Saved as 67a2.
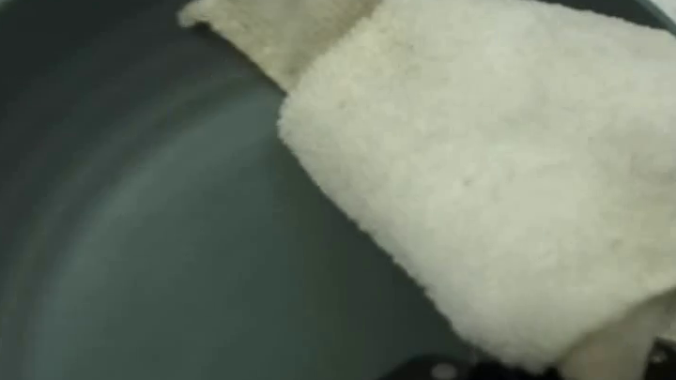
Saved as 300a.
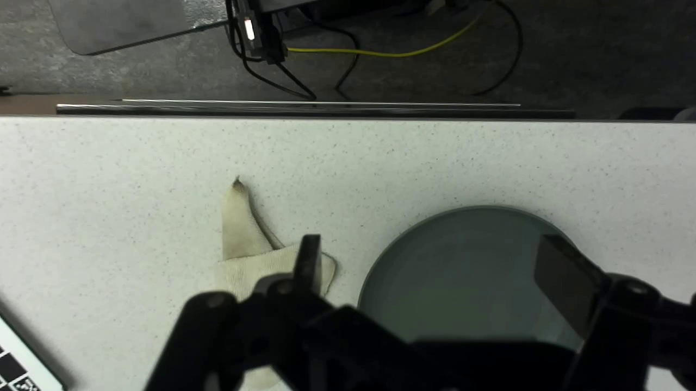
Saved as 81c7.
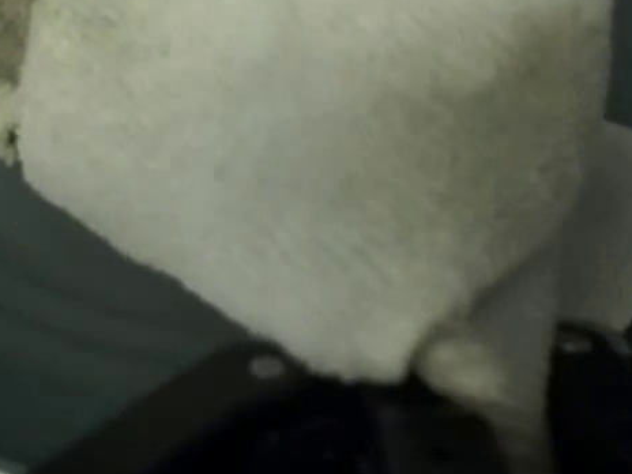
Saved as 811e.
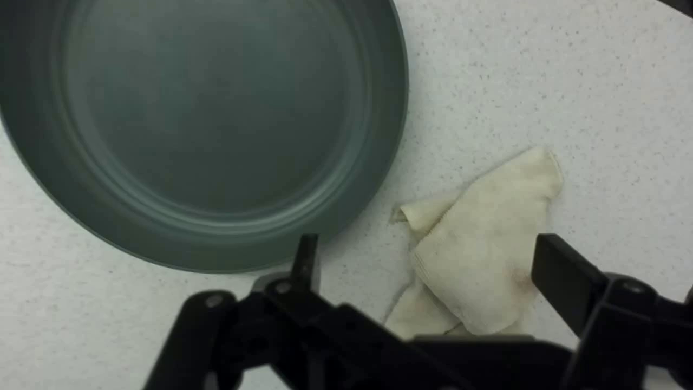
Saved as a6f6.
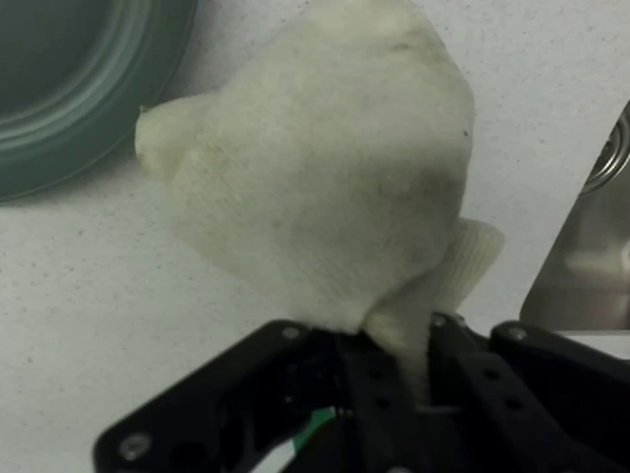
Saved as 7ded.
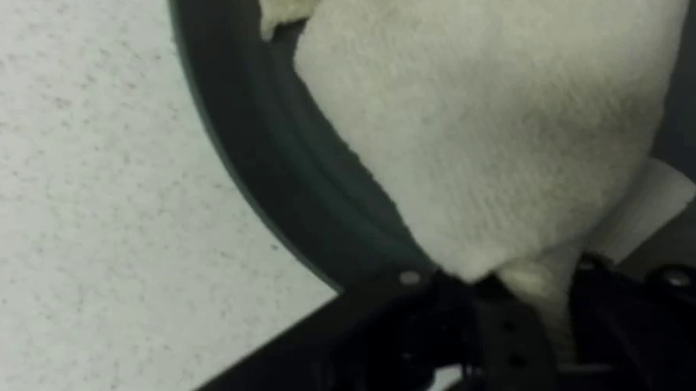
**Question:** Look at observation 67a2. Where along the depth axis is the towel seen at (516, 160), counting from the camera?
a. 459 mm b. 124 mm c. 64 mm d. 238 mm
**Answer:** b

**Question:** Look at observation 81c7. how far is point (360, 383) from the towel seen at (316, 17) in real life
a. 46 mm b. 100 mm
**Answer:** a

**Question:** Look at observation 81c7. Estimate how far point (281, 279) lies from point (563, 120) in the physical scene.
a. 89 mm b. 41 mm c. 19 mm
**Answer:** b

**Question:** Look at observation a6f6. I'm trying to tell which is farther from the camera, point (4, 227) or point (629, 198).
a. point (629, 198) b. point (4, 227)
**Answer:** a

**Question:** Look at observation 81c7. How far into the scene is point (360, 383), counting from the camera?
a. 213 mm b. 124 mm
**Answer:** b

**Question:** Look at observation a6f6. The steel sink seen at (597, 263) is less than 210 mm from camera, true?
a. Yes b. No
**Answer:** b

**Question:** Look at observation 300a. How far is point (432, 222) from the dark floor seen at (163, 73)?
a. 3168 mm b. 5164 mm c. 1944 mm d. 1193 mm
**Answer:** d

